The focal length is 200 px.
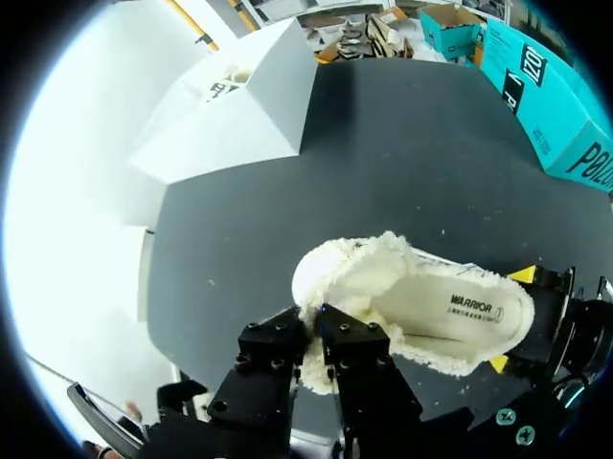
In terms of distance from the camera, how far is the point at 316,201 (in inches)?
10.26

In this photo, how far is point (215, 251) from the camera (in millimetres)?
304

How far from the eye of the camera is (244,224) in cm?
29.3

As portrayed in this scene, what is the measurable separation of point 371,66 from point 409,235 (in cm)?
35.7

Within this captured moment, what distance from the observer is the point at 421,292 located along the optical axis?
0.167 metres

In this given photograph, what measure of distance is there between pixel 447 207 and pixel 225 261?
31.6 cm

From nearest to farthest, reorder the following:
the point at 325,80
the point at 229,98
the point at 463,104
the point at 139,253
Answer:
the point at 229,98
the point at 463,104
the point at 325,80
the point at 139,253

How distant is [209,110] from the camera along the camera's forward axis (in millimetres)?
184

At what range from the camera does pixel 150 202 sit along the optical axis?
872mm

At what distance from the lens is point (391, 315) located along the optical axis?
167mm

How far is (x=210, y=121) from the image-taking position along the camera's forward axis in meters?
0.206

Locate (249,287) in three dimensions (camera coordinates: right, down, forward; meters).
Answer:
(-0.087, 0.072, 0.266)

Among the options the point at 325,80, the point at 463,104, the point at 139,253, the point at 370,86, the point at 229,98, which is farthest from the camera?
the point at 139,253

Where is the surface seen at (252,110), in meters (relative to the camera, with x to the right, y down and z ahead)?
(-0.068, -0.142, 0.191)

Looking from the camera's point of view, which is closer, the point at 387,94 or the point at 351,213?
the point at 351,213

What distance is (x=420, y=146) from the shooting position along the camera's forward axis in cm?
22.8

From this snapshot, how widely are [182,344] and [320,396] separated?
11.14 inches

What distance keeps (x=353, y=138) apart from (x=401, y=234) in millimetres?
154

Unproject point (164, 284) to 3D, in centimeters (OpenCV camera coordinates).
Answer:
(-32.3, 10.7, 34.6)

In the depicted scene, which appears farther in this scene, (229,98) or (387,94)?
(387,94)

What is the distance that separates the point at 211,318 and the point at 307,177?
26.7 cm

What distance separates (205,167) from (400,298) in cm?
38.2

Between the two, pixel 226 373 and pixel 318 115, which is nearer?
pixel 226 373
